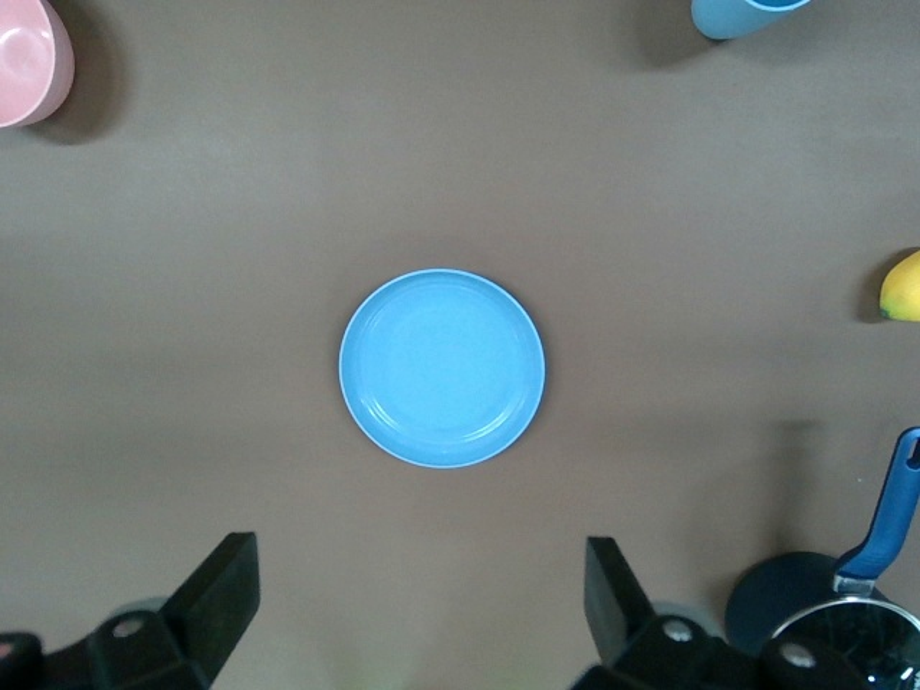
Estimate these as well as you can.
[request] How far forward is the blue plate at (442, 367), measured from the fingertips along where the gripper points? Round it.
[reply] Roughly 39cm ahead of the tips.
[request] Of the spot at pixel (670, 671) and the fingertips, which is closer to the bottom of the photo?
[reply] The spot at pixel (670, 671) is nearer the bottom of the photo than the fingertips.
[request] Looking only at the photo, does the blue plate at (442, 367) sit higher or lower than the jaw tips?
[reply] The blue plate at (442, 367) is higher in the photo.
